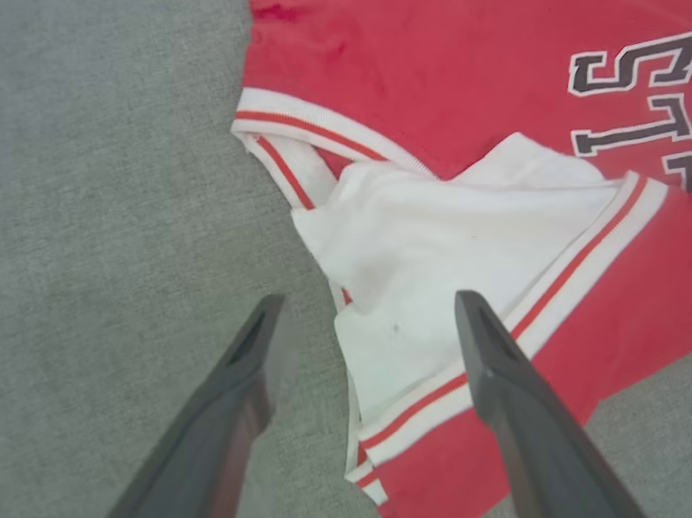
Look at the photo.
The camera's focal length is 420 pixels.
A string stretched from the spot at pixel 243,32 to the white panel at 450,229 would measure 142 millimetres.
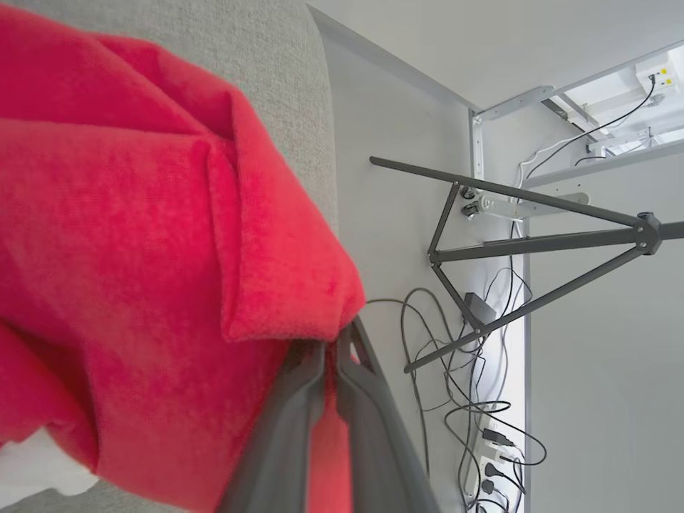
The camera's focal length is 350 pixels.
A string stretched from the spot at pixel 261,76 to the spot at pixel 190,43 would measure 47 millimetres.
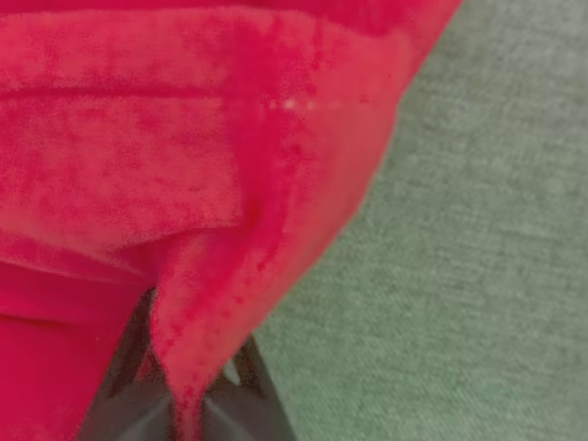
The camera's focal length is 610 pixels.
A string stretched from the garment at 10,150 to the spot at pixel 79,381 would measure 40 millimetres.
